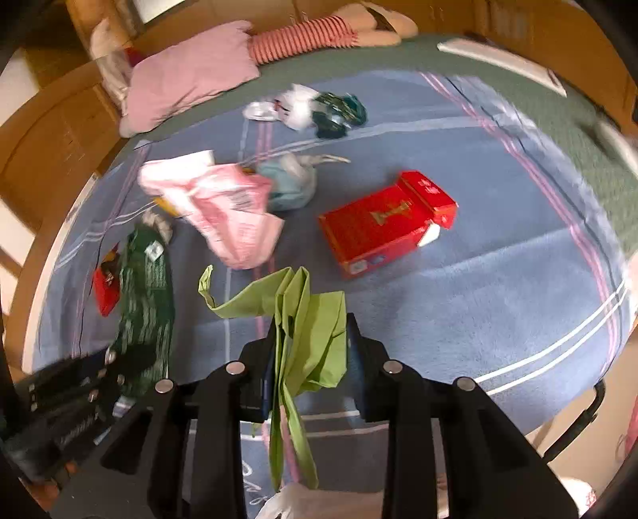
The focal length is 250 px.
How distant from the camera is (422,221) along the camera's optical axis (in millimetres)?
171

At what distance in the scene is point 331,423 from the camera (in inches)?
5.34

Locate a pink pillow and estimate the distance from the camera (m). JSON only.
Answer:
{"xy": [187, 80], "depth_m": 0.553}

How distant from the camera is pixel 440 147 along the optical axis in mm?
247

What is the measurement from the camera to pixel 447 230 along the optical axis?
190mm

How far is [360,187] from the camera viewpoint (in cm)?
23.7

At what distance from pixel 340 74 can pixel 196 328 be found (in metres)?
0.588

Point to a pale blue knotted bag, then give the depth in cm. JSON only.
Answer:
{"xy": [290, 179], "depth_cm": 21.0}

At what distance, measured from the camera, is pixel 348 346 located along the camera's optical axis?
0.098 m

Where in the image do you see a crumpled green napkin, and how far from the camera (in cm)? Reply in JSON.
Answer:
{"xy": [302, 311], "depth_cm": 10.9}

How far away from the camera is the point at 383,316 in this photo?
0.167 m

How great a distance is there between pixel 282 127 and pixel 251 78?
458mm

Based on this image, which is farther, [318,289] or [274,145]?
[274,145]

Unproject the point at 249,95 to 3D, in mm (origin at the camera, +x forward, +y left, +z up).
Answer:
(506, 171, 416)

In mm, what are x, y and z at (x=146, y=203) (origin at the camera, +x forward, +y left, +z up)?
(335, 287, 94)

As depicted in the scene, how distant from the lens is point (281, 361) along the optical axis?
0.092 m

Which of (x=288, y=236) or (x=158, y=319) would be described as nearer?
(x=158, y=319)

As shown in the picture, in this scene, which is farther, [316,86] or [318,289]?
[316,86]

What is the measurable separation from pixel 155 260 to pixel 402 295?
18.2 centimetres
